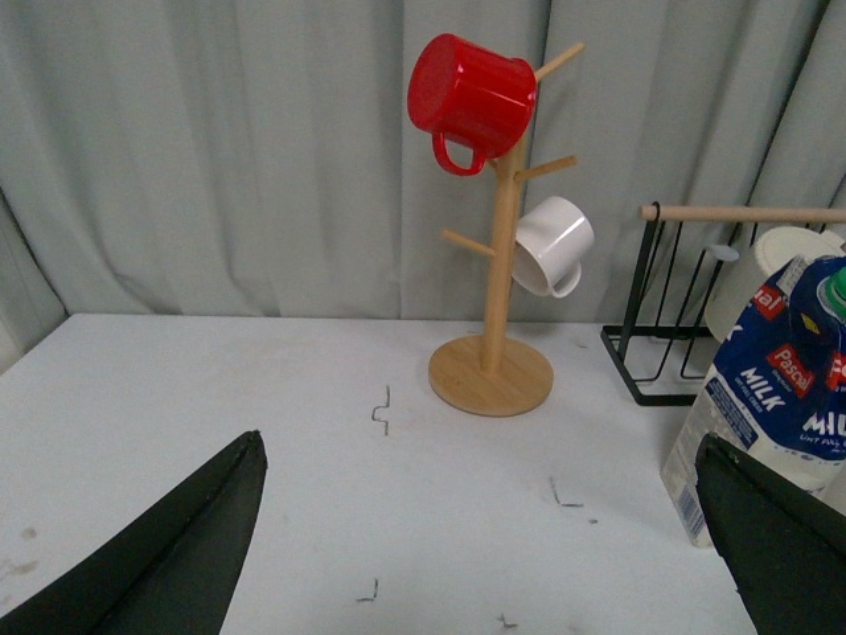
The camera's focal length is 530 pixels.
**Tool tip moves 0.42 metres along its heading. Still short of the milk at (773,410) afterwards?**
No

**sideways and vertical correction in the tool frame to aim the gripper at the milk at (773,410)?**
You'd move 0.204 metres to the right and 0.133 metres down.

